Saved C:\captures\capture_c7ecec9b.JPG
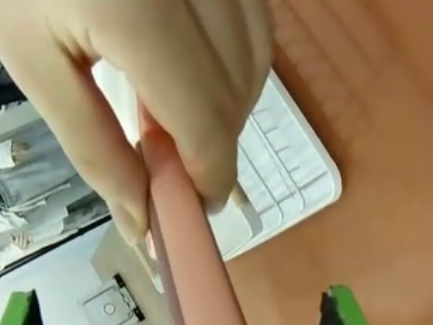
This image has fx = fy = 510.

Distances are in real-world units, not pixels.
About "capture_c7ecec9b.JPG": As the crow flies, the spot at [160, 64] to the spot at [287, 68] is 17.0 in.
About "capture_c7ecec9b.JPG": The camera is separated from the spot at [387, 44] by 17.3 in.
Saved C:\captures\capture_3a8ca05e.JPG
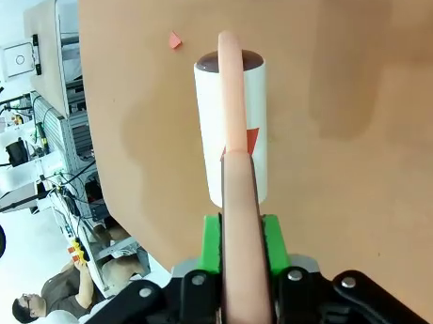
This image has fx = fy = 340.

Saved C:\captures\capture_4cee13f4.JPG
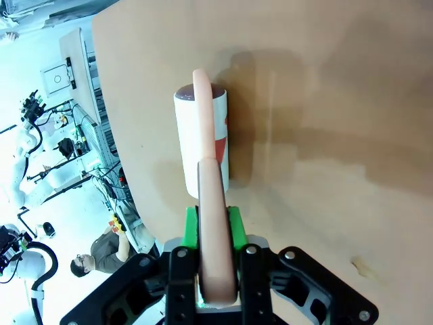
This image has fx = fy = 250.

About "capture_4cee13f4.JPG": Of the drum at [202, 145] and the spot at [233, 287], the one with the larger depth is the drum at [202, 145].
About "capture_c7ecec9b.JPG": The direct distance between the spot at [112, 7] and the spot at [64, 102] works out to 1.6 in.
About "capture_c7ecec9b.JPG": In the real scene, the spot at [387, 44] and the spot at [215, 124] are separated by 12.7 in, point to point.
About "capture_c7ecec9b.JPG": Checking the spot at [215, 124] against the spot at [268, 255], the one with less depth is the spot at [215, 124].
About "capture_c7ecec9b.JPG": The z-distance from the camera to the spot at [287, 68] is 22.6 in.
